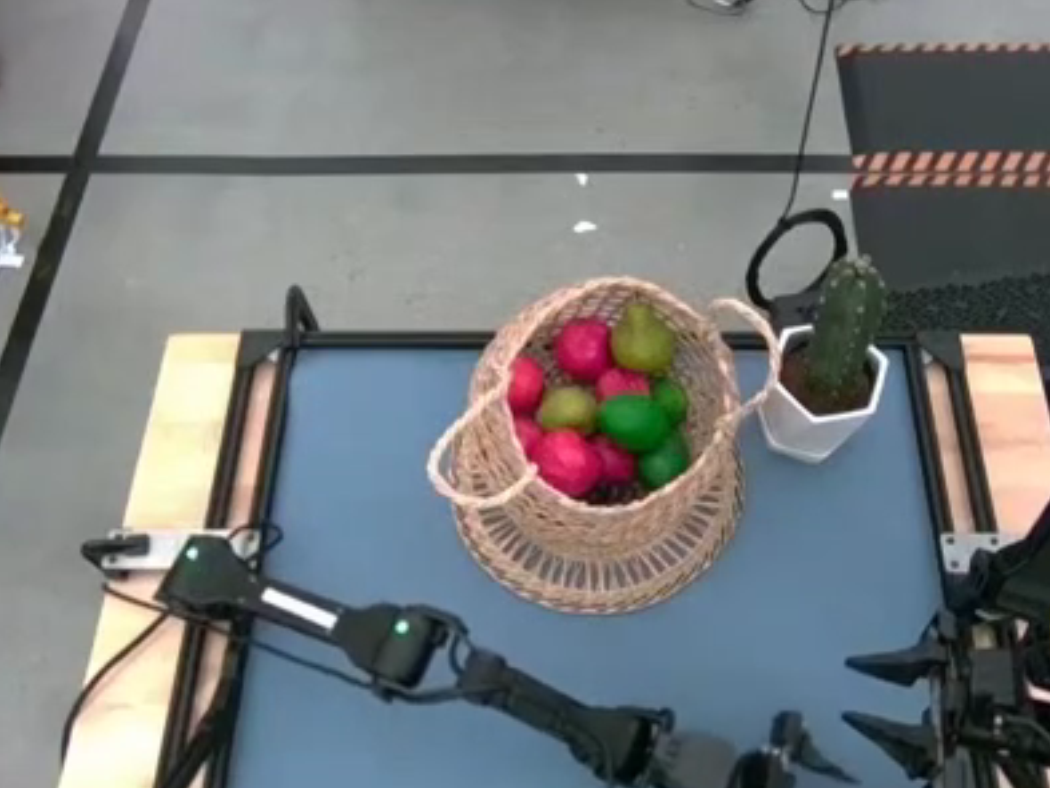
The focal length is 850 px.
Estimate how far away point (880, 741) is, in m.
0.727
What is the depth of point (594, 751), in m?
0.862
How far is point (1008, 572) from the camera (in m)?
0.885
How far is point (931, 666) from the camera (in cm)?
76.1
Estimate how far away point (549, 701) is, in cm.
84.7
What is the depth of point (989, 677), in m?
0.678
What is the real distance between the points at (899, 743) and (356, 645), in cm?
51.0
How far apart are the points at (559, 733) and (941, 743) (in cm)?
35.3
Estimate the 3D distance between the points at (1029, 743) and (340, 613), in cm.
64.3
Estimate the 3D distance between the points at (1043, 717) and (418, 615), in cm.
56.7
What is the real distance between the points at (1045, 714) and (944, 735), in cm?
8.6
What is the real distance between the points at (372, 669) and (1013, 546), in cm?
67.5
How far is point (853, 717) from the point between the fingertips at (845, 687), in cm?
3.2
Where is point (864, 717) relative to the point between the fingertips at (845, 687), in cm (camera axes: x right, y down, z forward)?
0.7, 1.8, -2.8
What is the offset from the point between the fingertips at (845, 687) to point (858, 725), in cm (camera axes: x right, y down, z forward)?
0.5, 2.6, -2.3
